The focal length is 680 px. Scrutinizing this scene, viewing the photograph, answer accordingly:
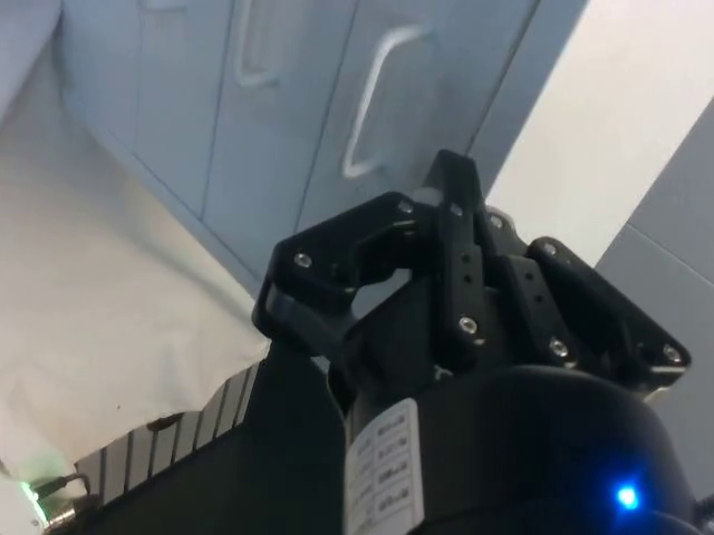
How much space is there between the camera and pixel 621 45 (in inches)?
10.00

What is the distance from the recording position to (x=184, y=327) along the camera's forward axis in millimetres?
830

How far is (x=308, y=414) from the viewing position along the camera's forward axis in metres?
1.15

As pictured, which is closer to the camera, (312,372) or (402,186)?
(402,186)

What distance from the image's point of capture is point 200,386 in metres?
0.94

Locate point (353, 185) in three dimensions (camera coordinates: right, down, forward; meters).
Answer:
(-0.003, -0.044, 0.319)

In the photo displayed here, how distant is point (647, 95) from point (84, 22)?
1.142 feet

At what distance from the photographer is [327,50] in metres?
0.30

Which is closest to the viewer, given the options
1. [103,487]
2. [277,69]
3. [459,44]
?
[459,44]

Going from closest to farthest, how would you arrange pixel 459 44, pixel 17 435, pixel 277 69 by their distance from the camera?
pixel 459 44 → pixel 277 69 → pixel 17 435

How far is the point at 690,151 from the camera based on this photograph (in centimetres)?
113.8

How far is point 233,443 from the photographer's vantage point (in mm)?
1149

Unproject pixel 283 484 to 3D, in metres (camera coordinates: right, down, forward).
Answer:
(-0.122, 0.334, 1.110)

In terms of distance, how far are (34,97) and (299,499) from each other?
0.79 m

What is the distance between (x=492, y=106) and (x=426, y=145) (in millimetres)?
37

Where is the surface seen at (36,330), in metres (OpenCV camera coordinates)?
(-0.308, 0.049, 0.653)

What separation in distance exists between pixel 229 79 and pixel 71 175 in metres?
0.26

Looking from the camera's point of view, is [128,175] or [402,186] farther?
[128,175]

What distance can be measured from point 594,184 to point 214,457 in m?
0.92

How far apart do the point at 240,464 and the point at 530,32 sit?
101.5cm

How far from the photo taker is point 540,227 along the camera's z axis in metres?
0.34

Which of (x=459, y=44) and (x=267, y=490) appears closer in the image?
(x=459, y=44)

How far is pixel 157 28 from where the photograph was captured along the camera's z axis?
0.39 m
